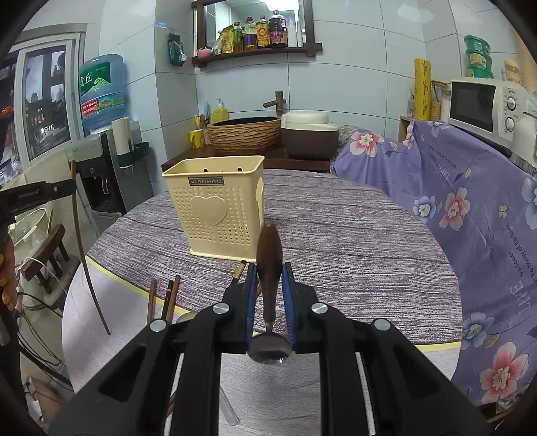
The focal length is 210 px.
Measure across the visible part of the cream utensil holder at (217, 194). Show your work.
Physical size ≈ 16.6 cm
Edges: (212, 257), (213, 157)
Apparent size = sqrt((213 - 212)^2 + (257 - 157)^2) = 100 px
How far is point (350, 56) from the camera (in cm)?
83.8
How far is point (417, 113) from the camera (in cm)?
76.7
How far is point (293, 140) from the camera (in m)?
0.73
